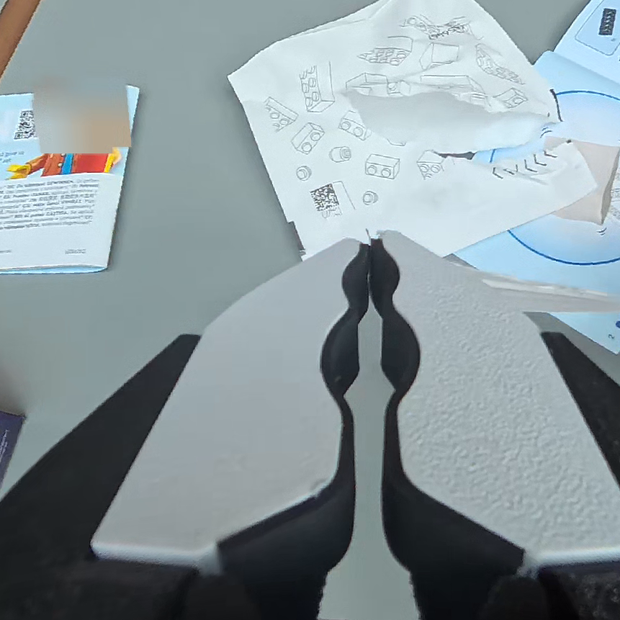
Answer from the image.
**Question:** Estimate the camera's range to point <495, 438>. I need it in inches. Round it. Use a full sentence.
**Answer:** Point <495, 438> appears at a camera distance of 3 in.

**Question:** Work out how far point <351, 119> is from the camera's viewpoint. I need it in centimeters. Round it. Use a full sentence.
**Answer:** The range from the camera to point <351, 119> is 27 cm.

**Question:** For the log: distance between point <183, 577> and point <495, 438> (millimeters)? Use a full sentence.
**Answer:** distance from point <183, 577> to point <495, 438> is roughly 41 mm

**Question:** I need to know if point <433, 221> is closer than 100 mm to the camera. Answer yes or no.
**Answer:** No.

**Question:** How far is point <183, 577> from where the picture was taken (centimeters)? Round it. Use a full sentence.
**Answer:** The camera is separated from point <183, 577> by 6 cm.

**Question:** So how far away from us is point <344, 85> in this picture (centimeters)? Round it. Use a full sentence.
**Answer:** From where the picture was taken, point <344, 85> is about 27 cm away.

